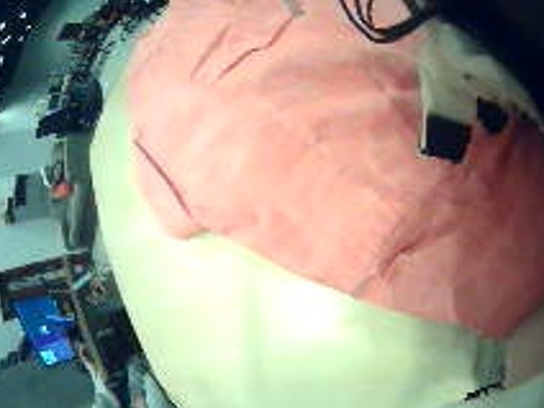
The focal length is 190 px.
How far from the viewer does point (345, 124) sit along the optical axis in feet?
0.365

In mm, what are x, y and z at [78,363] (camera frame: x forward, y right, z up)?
(795, -1891, -1343)

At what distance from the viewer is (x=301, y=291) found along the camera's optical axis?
12.2 cm

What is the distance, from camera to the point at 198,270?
17.0cm

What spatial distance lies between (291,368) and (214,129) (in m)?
0.195

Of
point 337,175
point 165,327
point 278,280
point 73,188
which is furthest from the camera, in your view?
point 73,188

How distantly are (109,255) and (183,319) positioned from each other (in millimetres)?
282

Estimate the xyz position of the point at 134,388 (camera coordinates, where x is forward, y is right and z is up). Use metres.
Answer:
(0.588, -0.831, -1.052)

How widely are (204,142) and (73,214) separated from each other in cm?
385.6

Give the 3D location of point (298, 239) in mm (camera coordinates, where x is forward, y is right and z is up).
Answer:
(114, 16, -20)

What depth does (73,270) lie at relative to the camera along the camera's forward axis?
68.0 centimetres

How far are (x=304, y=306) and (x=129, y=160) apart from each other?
0.310 meters

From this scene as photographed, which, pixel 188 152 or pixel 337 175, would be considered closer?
pixel 337 175

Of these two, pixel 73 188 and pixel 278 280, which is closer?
pixel 278 280

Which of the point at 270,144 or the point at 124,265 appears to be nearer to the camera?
the point at 270,144

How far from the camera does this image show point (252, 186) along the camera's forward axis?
133 millimetres

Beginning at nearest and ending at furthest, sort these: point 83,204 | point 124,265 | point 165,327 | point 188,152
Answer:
1. point 188,152
2. point 165,327
3. point 124,265
4. point 83,204

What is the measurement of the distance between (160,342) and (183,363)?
0.063 m

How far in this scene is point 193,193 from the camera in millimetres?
147

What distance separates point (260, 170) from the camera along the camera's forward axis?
131mm

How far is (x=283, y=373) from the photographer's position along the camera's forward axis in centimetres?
11.7

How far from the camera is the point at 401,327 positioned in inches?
3.51

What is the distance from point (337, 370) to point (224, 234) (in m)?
0.128
